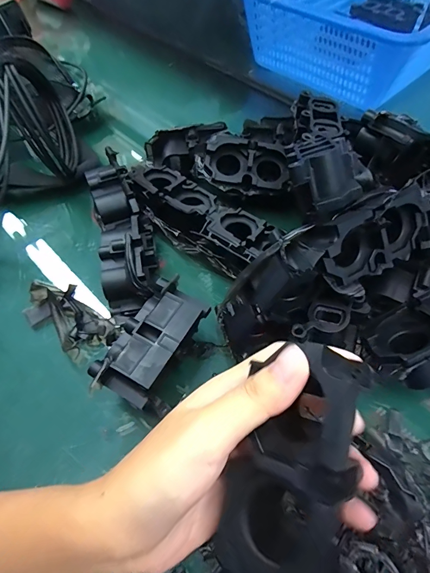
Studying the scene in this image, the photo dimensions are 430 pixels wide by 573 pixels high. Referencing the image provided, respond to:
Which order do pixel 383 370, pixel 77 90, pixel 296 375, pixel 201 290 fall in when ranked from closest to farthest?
pixel 296 375, pixel 383 370, pixel 201 290, pixel 77 90

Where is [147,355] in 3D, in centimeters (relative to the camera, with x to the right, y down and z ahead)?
(-5.1, 5.3, 27.9)

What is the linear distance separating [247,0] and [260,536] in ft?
2.208

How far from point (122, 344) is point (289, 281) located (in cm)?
13.7

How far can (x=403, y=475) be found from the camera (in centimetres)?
25.4

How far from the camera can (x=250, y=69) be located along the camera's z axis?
0.673 m

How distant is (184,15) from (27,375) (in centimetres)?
68.7

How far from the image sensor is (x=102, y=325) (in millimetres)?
332

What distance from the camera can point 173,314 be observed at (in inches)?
11.75

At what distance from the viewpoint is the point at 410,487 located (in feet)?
0.814

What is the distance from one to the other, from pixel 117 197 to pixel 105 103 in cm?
102.5

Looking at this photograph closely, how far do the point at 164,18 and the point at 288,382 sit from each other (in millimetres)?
805

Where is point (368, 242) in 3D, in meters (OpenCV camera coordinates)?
(0.118, -0.034, 0.279)

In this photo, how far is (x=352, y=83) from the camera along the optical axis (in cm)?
51.6

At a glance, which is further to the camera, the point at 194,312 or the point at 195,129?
the point at 195,129

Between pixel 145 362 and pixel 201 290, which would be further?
pixel 201 290

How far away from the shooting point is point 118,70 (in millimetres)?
955

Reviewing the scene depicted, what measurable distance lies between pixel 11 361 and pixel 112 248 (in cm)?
13.9

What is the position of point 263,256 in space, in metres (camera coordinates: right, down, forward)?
(0.038, -0.023, 0.284)

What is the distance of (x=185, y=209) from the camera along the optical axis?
1.185 ft

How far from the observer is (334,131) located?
0.350 metres

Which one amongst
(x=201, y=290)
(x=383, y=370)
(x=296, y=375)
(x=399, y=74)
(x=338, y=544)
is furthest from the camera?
(x=399, y=74)

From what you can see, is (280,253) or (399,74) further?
(399,74)
